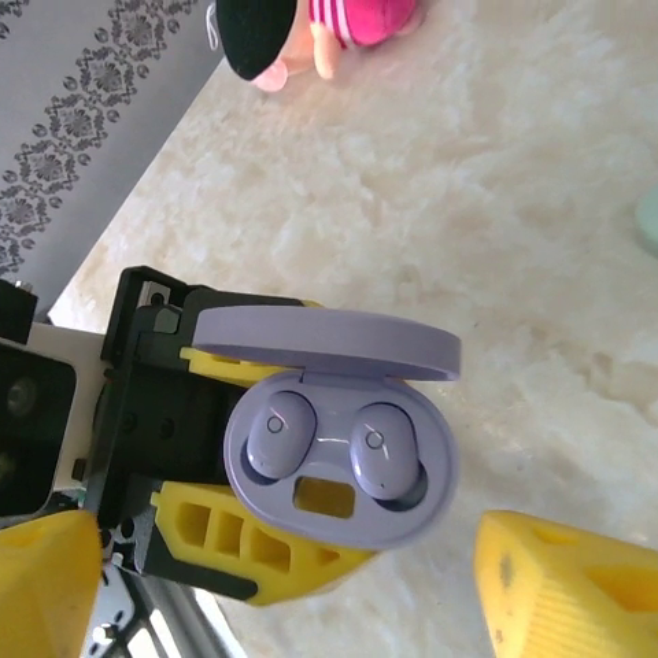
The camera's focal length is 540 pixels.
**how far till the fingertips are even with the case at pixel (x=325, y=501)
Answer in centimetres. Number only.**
3.2

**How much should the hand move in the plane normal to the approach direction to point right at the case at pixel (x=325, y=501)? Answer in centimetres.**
right by 1.0 and down by 2.1

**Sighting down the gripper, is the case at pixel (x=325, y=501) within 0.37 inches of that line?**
No

